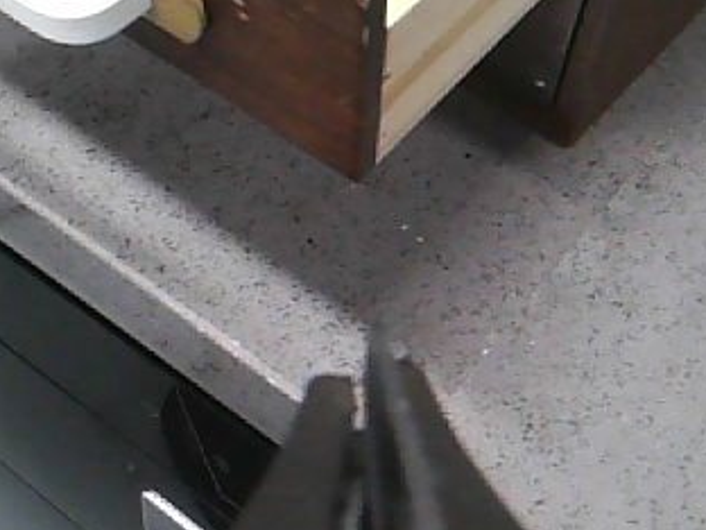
Q1. Estimate depth: point (700, 454). Use cm. Answer in JSON.
A1. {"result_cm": 41.1}

Q2. Depth to point (374, 474), please. Use cm. Answer in JSON.
A2. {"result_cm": 9.4}

Q3. What is the distance between point (555, 309) and point (702, 494), measured point to point in cm? Answer in JSON.
A3. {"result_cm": 8.5}

Q4. Is distance camera to point (702, 494) smaller than 100 cm? Answer in JSON.
A4. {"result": true}

Q5. Range to point (299, 494) in cm? Answer in JSON.
A5. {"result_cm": 8.9}

Q6. delta depth point (686, 46) vs point (555, 309) in cm? Answer in JSON.
A6. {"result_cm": 9.9}

Q7. What's the range from the camera to point (270, 141) in cm? Answer in JSON.
A7. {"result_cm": 48.1}

